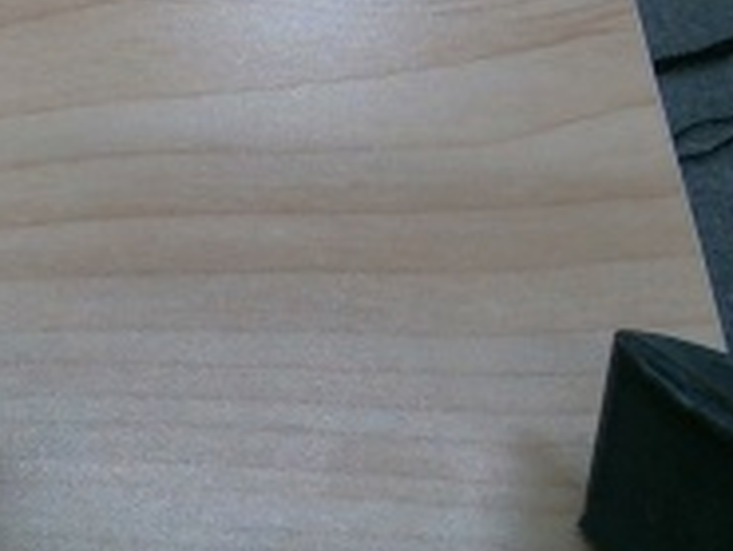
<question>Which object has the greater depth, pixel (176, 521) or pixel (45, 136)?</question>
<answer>pixel (45, 136)</answer>
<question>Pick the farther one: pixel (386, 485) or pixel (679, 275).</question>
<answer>pixel (679, 275)</answer>
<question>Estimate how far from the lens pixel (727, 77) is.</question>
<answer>~118.0 cm</answer>
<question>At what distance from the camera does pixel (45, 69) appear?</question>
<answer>~13.2 cm</answer>
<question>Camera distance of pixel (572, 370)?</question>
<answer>~12.0 cm</answer>
